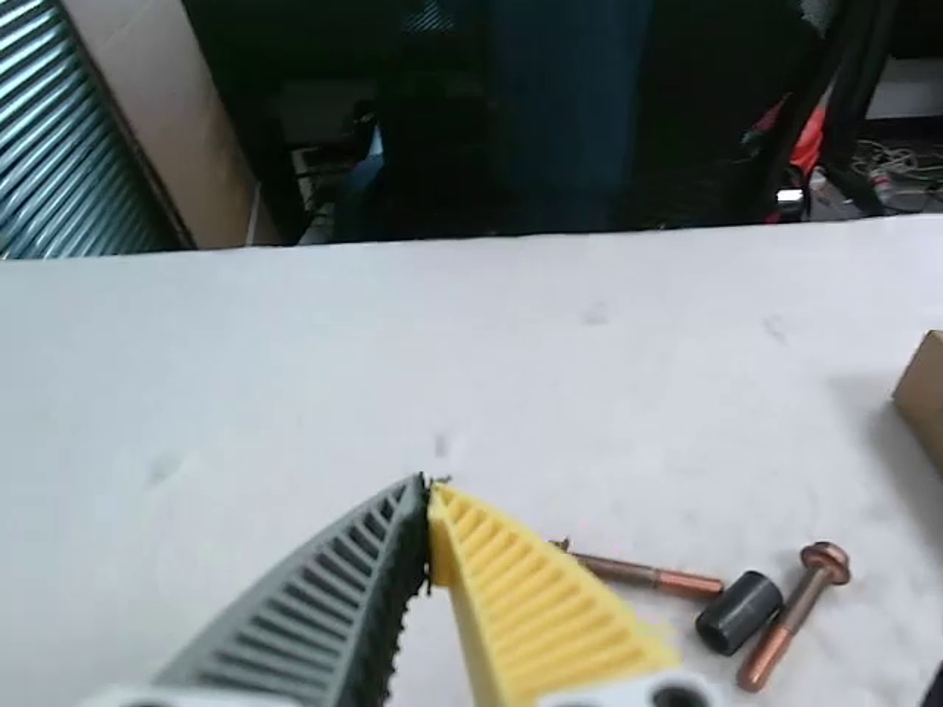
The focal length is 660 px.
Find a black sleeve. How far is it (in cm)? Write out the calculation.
Position in the image: (738, 611)
Opposite edges: (705, 642), (773, 583)
Size in the image = √((773 − 705)² + (642 − 583)²) = 90 px
Real size ≈ 3.5 cm
Depth = focal length × real size / size in the image = 660 × 3.5 / 90 = 25.7 cm
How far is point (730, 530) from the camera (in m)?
0.283
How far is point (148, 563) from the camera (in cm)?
30.0
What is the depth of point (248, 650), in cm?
8.4
